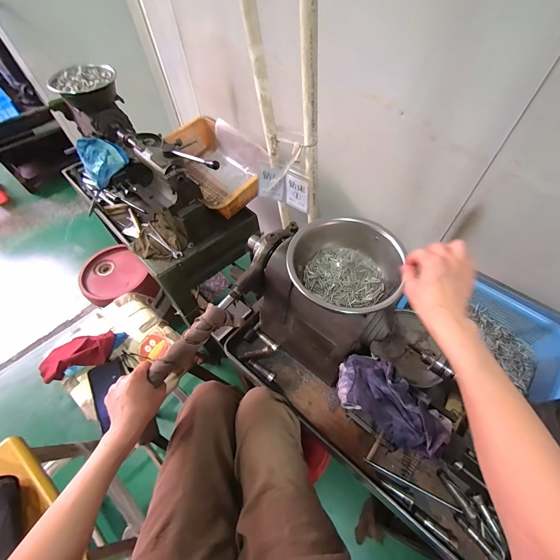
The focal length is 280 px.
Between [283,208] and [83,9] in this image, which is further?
[83,9]

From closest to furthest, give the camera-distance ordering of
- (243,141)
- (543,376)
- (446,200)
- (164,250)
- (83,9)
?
(543,376) < (446,200) < (164,250) < (243,141) < (83,9)

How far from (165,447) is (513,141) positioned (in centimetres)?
87.2

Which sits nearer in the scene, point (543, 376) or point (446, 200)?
point (543, 376)

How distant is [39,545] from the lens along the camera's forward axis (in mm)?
295

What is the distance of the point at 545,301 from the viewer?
2.175 ft

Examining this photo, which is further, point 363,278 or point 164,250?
point 164,250

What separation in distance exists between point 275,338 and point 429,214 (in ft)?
1.779

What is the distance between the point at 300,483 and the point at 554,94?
30.38 inches

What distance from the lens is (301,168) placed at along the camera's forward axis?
59.3cm

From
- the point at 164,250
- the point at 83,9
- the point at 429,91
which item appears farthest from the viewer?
the point at 83,9

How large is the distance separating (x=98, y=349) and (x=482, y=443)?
0.767 m

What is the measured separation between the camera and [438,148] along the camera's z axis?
665 mm

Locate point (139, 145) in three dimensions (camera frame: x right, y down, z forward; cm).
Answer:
(-38.0, -36.5, 79.9)

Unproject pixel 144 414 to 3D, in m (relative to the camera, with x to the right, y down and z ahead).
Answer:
(-0.198, 0.199, 0.413)

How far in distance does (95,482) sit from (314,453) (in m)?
0.625

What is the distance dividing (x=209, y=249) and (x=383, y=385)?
669mm

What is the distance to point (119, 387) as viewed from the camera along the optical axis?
42.5 centimetres

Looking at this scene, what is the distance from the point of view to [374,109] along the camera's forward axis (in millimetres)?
704

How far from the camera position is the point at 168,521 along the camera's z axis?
15.43 inches

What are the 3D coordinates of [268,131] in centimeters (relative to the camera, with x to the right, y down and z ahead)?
(-2.1, -29.6, 57.4)

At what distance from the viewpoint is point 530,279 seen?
2.188 ft

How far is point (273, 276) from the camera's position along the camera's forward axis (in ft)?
1.721
